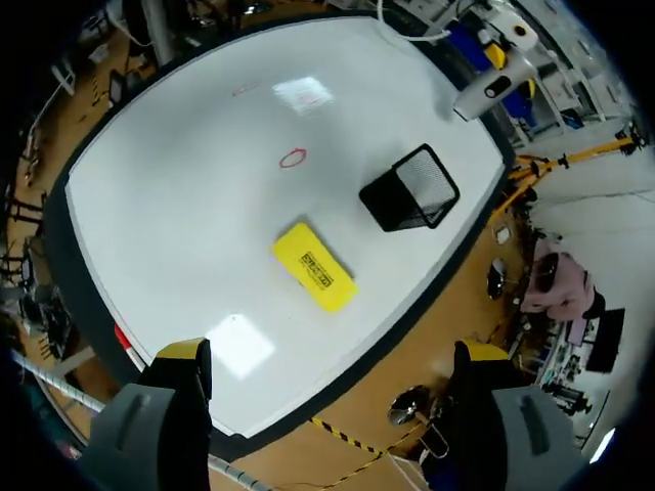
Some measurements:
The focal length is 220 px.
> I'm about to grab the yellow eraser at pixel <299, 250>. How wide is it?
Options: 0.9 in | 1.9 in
1.9 in
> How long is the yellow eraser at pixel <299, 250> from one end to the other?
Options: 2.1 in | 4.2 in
4.2 in
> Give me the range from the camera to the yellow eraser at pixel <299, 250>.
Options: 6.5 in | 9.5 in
9.5 in
